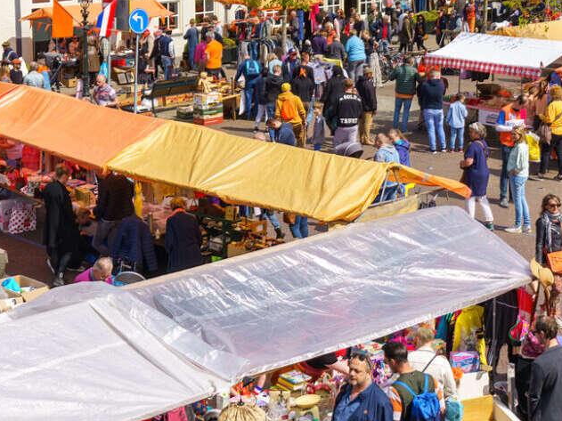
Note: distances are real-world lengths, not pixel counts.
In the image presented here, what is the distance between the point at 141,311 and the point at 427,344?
2.45 metres

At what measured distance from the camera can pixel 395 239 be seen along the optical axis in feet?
40.7

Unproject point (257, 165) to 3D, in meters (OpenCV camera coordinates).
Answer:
(-0.26, -0.51, 14.77)

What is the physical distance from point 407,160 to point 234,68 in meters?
11.6

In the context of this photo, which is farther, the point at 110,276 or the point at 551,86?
the point at 551,86

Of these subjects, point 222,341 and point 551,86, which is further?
point 551,86

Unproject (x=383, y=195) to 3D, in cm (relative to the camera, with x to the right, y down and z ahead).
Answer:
(120, -18, 1548)

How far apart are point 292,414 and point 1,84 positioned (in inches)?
395

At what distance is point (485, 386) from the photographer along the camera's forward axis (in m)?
11.4

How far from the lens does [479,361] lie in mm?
11809

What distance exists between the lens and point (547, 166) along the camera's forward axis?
864 inches

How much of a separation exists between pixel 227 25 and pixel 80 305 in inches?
1035

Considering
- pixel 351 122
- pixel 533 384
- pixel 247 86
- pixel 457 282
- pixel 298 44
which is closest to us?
pixel 533 384

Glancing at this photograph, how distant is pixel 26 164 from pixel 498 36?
10.7 m

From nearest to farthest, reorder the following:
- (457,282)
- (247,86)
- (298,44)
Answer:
(457,282), (247,86), (298,44)

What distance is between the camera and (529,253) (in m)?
17.3

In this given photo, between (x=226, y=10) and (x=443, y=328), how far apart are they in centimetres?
2785

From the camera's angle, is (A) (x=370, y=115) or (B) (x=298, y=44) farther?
(B) (x=298, y=44)

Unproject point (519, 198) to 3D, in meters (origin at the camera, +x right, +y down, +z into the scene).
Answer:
(3.28, -0.18, 18.26)

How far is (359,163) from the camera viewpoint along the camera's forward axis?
556 inches

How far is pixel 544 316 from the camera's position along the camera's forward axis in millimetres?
12114

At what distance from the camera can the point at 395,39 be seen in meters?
37.3

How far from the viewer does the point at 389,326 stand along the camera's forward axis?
35.3ft
